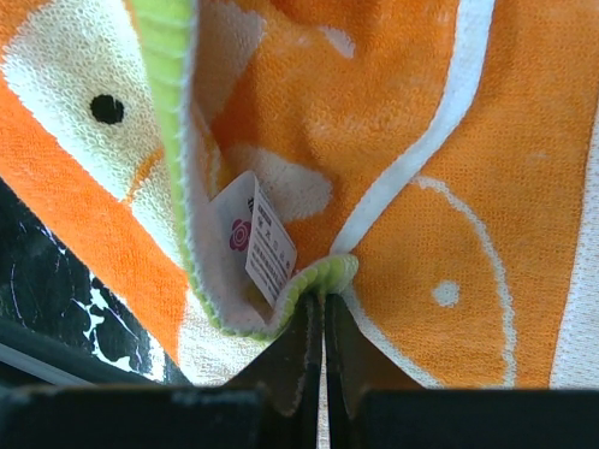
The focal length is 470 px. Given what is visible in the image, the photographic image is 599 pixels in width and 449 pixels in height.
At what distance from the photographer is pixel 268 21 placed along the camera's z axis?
0.395ft

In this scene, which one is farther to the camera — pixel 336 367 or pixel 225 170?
pixel 225 170

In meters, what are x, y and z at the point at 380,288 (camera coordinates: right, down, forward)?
(0.024, 0.019, 0.137)

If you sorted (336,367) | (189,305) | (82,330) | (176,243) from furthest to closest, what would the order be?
(82,330), (189,305), (176,243), (336,367)

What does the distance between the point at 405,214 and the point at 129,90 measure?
0.252ft

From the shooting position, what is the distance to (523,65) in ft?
0.355

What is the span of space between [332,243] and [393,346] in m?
0.038

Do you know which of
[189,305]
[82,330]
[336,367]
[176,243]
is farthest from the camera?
[82,330]

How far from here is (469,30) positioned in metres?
0.106

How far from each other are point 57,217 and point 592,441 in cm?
15.7

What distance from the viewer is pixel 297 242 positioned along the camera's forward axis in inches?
5.44

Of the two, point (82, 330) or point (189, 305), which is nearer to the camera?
point (189, 305)

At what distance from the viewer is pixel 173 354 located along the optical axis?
0.533ft

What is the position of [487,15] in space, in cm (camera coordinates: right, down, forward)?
(4.2, -4.7, 10.4)

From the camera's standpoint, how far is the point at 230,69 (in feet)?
0.412

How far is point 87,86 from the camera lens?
0.118 metres

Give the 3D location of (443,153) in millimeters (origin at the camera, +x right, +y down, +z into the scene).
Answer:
(37, -18, 120)

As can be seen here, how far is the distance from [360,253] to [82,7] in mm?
92

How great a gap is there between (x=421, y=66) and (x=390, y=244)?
0.157 feet

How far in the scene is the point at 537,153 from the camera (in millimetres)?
113

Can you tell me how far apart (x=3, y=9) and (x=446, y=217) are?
11.7cm

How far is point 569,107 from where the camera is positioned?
0.355 ft

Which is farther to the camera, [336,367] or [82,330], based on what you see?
[82,330]
